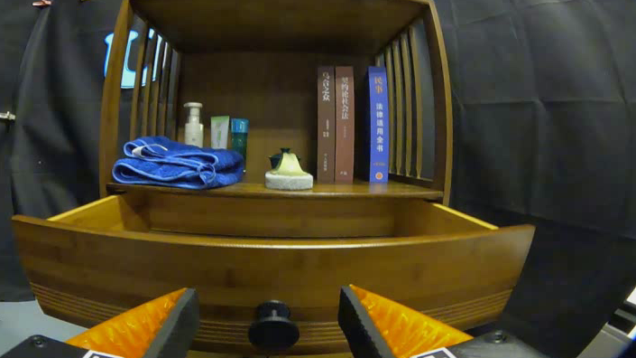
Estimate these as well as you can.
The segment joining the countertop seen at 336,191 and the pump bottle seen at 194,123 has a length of 376mm.
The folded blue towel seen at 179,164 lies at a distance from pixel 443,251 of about 361mm.
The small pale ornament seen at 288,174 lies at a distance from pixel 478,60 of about 942mm.
